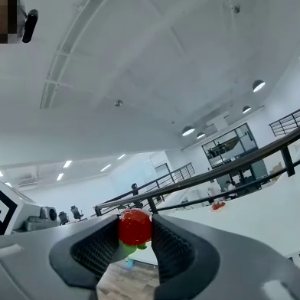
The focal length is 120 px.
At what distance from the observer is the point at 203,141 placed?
737.8cm

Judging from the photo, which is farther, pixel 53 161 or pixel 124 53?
pixel 124 53

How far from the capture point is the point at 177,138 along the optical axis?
698.5cm

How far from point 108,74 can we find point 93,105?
96.9 centimetres

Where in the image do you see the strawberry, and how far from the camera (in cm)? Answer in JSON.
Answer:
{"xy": [135, 227], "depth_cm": 9.5}

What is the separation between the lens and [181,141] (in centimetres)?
731.9

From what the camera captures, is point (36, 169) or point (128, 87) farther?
point (36, 169)

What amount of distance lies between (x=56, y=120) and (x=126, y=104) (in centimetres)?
214.4

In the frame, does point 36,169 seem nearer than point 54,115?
No

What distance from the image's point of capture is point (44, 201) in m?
4.726

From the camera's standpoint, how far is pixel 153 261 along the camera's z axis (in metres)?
0.440

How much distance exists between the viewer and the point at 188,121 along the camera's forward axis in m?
6.450

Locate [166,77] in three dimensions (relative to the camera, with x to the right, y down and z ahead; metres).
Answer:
(0.550, -2.270, 3.384)

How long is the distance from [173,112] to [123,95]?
8.630ft

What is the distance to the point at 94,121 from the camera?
2.978 m

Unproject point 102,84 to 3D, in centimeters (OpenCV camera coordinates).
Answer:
(-114.1, -167.5, 259.3)

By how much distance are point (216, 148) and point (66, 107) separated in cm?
807.5

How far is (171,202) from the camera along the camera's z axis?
412.3 centimetres
